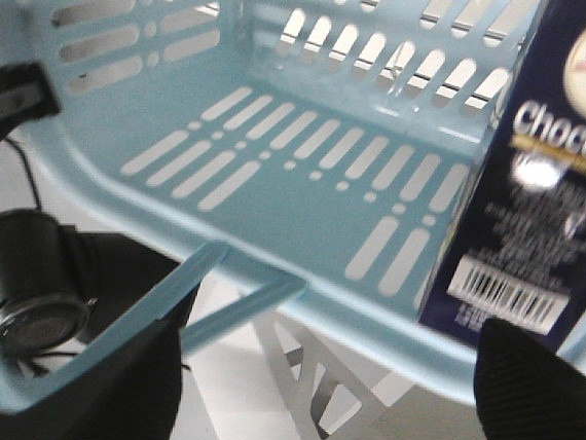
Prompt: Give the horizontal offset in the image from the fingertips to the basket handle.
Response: 10 cm to the left.

